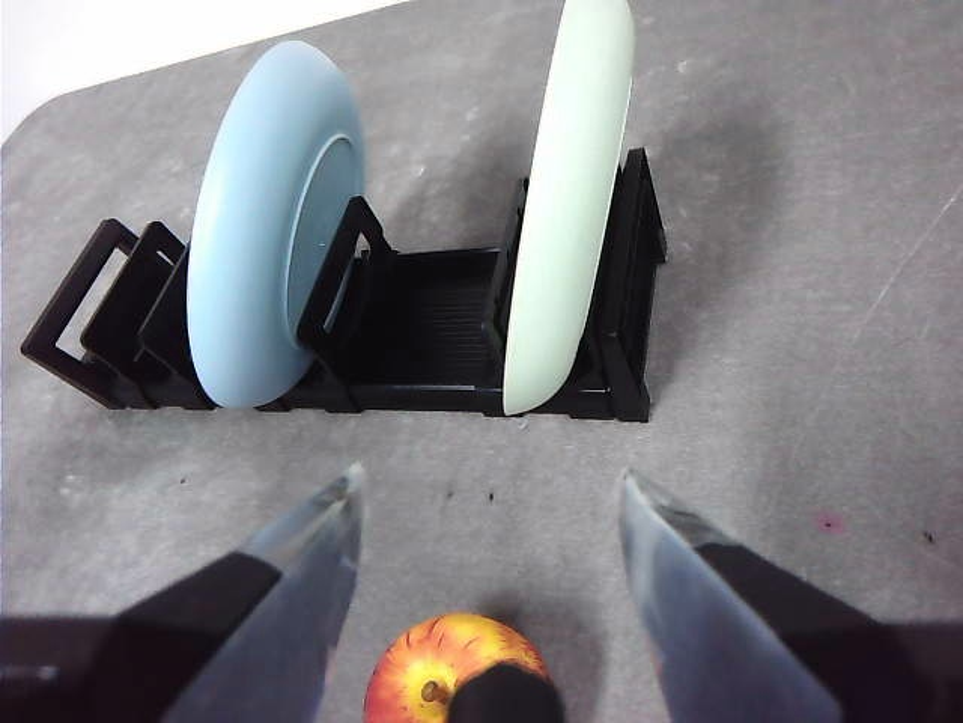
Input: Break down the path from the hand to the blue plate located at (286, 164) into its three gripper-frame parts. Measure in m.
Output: Go 0.09 m left, 0.04 m up and 0.20 m forward.
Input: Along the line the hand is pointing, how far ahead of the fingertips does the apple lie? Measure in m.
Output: Roughly 0.09 m.
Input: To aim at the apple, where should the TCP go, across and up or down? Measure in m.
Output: Slide 0.02 m left and 0.12 m down.
